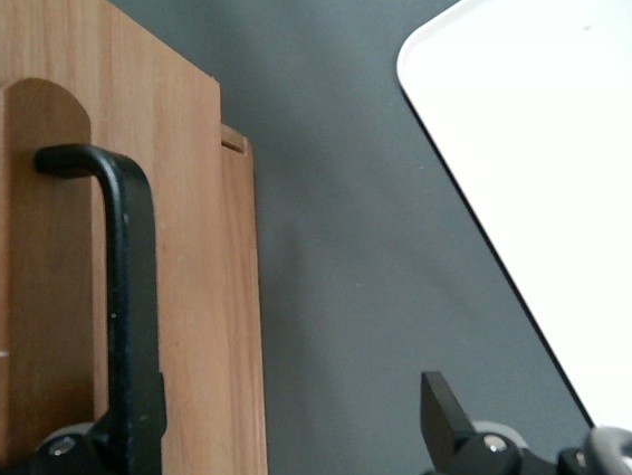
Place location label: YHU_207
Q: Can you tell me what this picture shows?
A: A wooden box-like object with a black handle sits on the left of a dark grey surface, with a white panel on the right and black gripper parts along the bottom edge.
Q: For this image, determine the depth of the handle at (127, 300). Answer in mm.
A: 115 millimeters.
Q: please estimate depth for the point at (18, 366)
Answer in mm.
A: 122 millimeters.
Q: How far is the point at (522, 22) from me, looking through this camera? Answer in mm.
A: 335 millimeters.
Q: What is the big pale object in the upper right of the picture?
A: It is a flat white panel or tray with a rounded corner.
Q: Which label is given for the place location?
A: The place location label is YHU_207.
